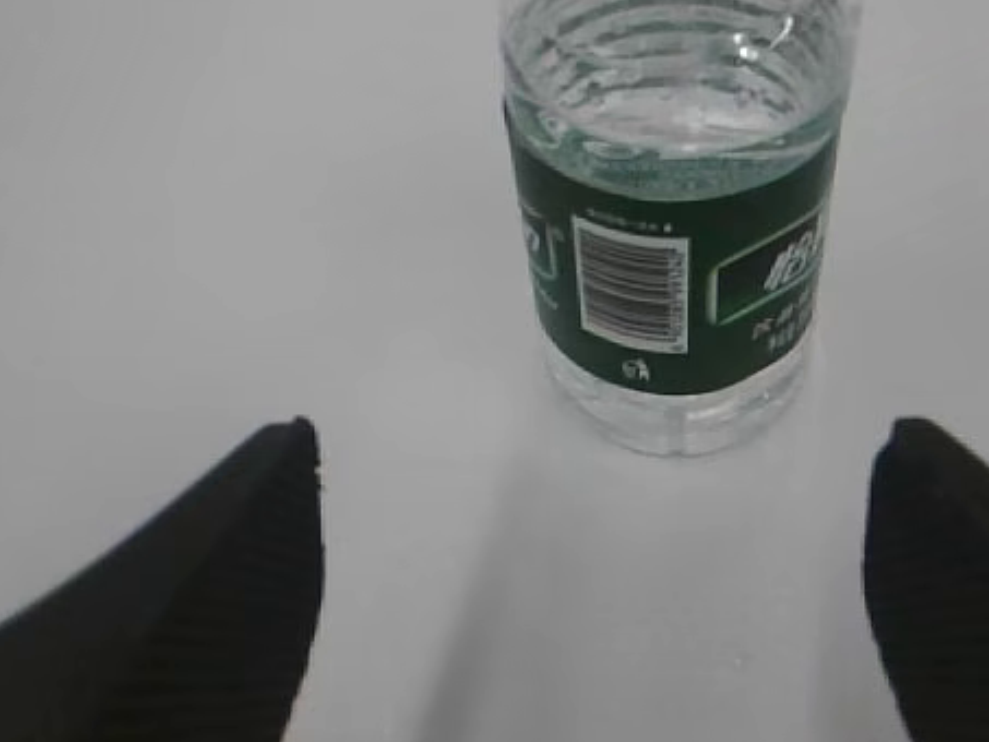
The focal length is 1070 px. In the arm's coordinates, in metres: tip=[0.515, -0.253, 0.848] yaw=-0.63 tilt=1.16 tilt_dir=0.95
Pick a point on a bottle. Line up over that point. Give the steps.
Bottle: at (684, 258)
Spot straight below the gripper: (596, 731)
Error right in the image ≈ 0.017 m
Error up in the image ≈ 0.057 m
Image right, in the arm's axes = (cos(yaw), sin(yaw)) = (cos(-0.63), sin(-0.63)) = (0.808, -0.589)
Image up, in the arm's axes = (-sin(yaw), cos(yaw)) = (0.589, 0.808)
Move = error right × image right + error up × image up = 0.017 × (0.808, -0.589) + 0.057 × (0.589, 0.808) = (0.047, 0.036) m
New position = tip + move = (0.515, -0.253) + (0.047, 0.036) = (0.562, -0.217) m
Length of the move = √(0.047² + 0.036²) = 0.059 m
Lined up already (within 0.02 m)? 0.059 ≥ 0.02, so no
